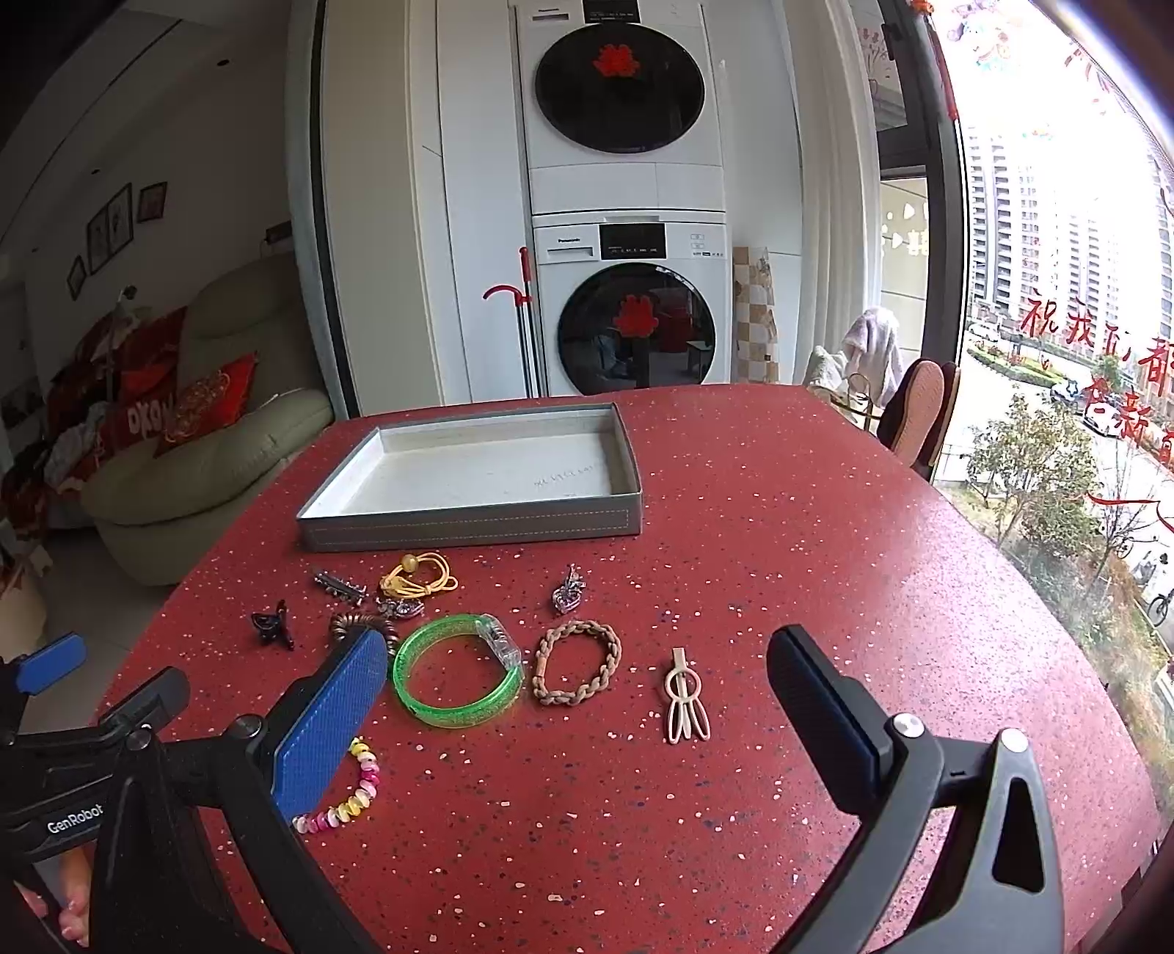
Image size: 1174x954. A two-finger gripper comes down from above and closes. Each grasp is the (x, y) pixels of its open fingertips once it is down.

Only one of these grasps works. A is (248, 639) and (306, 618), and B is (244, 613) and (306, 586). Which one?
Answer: A

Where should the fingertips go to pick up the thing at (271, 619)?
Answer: [[252, 641], [302, 621]]

